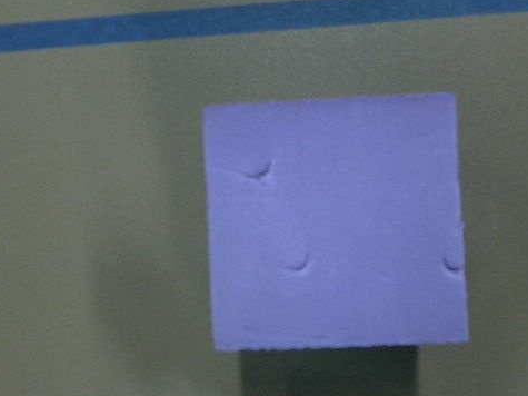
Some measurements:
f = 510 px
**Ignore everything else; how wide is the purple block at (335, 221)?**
6.0 centimetres

